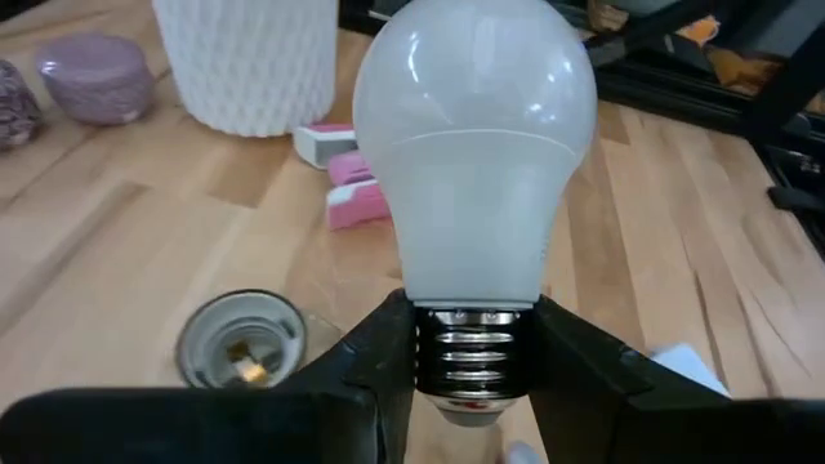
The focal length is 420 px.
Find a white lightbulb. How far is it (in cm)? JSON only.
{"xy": [477, 84], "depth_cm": 7.9}
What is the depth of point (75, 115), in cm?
28.0
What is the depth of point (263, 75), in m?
0.272
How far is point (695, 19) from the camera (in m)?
0.398
